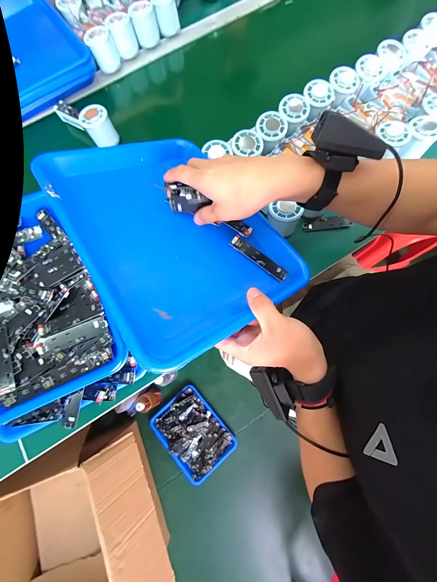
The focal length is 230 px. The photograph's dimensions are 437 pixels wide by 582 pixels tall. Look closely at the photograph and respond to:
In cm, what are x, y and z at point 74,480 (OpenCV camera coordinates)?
(-50.2, 66.1, 79.8)

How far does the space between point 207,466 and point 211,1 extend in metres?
1.544

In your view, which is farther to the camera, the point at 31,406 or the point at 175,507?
the point at 175,507

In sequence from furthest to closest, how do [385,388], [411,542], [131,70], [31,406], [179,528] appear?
1. [179,528]
2. [131,70]
3. [31,406]
4. [385,388]
5. [411,542]

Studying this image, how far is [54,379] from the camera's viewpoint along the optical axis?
31.9 cm

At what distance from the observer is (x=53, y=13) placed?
0.530 metres

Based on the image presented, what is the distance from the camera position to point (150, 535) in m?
0.715

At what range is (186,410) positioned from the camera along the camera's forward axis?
1030 mm

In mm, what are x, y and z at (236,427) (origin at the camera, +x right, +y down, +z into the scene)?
(84, 622, 1046)

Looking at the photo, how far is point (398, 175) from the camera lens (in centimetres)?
25.4

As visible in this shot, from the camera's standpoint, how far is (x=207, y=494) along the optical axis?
3.337 feet

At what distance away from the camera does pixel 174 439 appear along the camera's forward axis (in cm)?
100.1

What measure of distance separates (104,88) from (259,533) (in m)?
1.709

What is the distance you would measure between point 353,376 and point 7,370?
452 millimetres

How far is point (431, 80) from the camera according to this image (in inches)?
18.18

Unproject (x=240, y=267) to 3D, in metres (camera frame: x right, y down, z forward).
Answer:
(0.031, -0.033, 0.323)

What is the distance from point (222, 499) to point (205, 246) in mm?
1220

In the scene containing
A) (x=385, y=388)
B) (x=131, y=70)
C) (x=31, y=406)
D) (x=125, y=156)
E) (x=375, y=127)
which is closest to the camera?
(x=385, y=388)

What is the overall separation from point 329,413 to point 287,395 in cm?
5.6

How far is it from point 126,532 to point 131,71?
124.2 centimetres

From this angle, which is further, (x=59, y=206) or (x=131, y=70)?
(x=131, y=70)

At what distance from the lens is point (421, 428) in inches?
7.17

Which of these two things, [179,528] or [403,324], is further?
[179,528]
